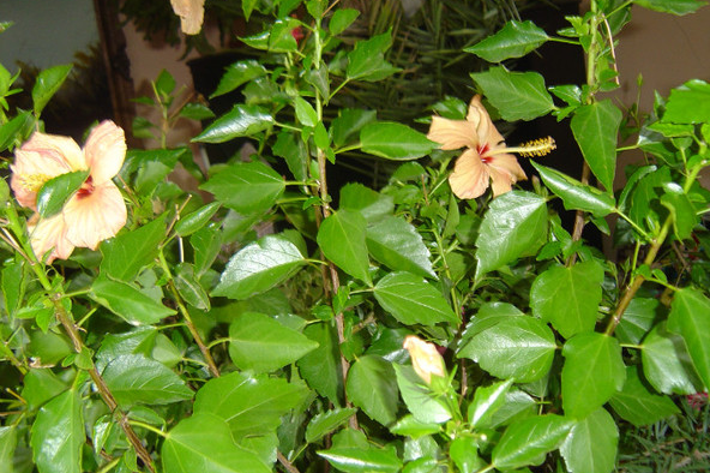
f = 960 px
Q: Would the peach hibiscus flower at 86,199 make it through a 0.2m-wide passage? Return a boolean.
A: true
Q: I'd like to know the width of the flower petal at 95,215.
A: 0.05m
Q: Find the distance between the green leaf at 217,467 and the camera.
A: 0.64m
